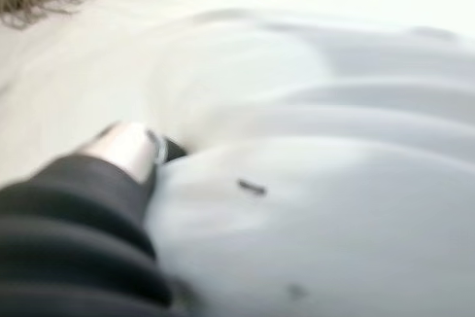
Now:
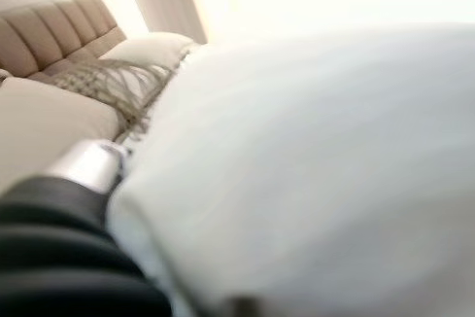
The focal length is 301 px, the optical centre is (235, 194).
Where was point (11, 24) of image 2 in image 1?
out of view
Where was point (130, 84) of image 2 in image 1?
out of view
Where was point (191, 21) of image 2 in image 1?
out of view
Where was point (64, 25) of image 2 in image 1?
out of view
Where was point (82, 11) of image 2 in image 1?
out of view
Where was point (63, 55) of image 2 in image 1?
out of view
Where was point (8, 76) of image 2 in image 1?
out of view
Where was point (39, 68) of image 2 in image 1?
out of view
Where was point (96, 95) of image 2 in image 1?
out of view
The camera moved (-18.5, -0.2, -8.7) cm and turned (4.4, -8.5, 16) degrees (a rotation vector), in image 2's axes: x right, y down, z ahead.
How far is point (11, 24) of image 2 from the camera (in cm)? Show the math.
In image 1: out of view, so can't triangulate
Depth by eye ≈ 106.0 cm
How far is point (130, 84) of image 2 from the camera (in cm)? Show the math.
In image 1: out of view, so can't triangulate
Depth by eye ≈ 99.2 cm
